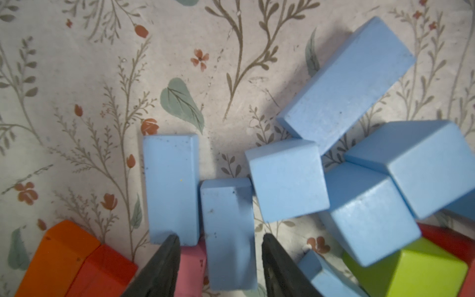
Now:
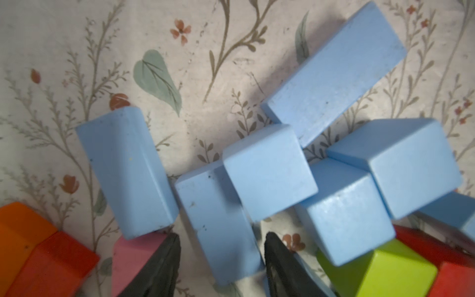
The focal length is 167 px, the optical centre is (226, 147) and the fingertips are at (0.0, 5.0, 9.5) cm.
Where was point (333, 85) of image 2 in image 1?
[345, 95]
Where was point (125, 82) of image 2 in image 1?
[153, 108]
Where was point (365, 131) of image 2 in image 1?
[381, 135]
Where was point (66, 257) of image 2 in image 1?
[110, 267]
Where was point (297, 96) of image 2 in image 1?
[311, 109]
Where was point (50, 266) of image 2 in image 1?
[98, 276]
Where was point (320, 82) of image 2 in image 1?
[332, 94]
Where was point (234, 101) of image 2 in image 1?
[252, 116]
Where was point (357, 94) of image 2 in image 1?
[370, 102]
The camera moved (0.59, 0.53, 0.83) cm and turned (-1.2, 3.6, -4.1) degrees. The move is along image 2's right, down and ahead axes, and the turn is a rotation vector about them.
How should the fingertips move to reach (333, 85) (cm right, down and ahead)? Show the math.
Same point in image 1: (345, 95)
Lens distortion: small, but non-square pixels can throw off triangulation
Depth by eye ≈ 7.9 cm
Right of the camera = (x - centre x) · depth / focal length = (333 - 226) · 7.9 / 167 = 5.1 cm
Down from the camera = (y - centre y) · depth / focal length = (85 - 147) · 7.9 / 167 = -2.9 cm
From the fingertips = (right, down, depth) - fingertips = (5.1, -2.9, 7.9) - (0.0, 5.0, 9.5) = (5.1, -7.9, -1.6) cm
Between the fingers? no
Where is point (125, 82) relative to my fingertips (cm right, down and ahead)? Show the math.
Same point in image 1: (153, 108)
Lens distortion: small
With the camera's turn undone = (153, 108) rotated by (1.2, -3.6, 4.1) degrees = (143, 97)
Parallax in x = 143 - 125 = 18 px
Pixels from centre = 143 - 226 = -83 px
Depth = (focal length · move right - pixels from centre · move ahead) / parallax = (167 · 0.59 - (-83) · 0.83) / 18 = (98.53 - (-68.89)) / 18 = 167.42 / 18 = 9.3 cm
Right of the camera ≈ -5.6 cm
Down from the camera ≈ -3.4 cm
From the fingertips = (right, down, depth) - fingertips = (-5.6, -3.4, 9.3) - (0.0, 5.0, 9.5) = (-5.6, -8.4, -0.2) cm
Between the fingers? no
